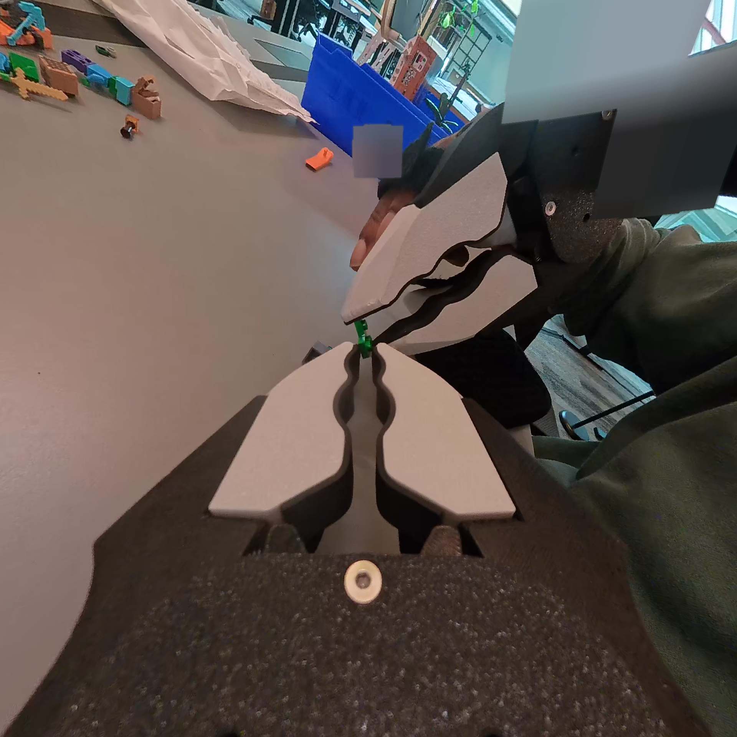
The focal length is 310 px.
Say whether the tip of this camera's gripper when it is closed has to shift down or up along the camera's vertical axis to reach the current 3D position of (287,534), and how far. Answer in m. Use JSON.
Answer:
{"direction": "down", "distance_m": 0.040}

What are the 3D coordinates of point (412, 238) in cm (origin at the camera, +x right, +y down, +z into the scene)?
(1.8, -5.4, 13.0)

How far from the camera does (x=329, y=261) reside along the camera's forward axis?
30.1 cm

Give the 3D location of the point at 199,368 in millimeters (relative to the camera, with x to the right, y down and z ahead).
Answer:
(-94, 0, 171)

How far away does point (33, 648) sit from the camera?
94mm

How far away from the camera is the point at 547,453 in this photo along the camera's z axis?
0.37m

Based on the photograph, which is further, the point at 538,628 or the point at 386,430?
the point at 386,430

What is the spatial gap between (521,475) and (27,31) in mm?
442

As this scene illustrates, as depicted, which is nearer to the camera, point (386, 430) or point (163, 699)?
point (163, 699)

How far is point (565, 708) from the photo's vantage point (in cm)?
3.8

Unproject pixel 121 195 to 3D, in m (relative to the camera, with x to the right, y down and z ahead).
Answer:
(-0.169, -0.118, 0.211)

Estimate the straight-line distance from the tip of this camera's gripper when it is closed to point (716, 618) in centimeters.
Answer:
22.5

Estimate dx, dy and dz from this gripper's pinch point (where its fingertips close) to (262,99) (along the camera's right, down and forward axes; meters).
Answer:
(-0.133, -0.332, 0.249)

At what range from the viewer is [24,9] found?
8.95 inches

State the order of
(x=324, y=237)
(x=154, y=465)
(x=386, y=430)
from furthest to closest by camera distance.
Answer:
(x=324, y=237) → (x=154, y=465) → (x=386, y=430)

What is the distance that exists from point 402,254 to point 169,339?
13.5 cm

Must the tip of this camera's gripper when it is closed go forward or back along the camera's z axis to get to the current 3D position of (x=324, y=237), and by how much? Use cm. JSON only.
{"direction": "forward", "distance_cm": 17.9}

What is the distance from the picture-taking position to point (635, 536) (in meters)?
0.20

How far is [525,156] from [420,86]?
0.94 meters

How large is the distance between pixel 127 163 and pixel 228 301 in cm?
13.9

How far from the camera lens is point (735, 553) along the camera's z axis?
168 millimetres

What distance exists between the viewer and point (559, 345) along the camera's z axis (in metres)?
2.91

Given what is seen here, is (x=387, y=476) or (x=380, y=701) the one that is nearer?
(x=380, y=701)

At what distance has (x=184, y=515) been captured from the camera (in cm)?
6.2

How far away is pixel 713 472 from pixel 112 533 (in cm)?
32.8

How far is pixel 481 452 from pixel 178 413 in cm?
14.4

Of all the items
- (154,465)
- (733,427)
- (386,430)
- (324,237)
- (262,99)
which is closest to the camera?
(386,430)
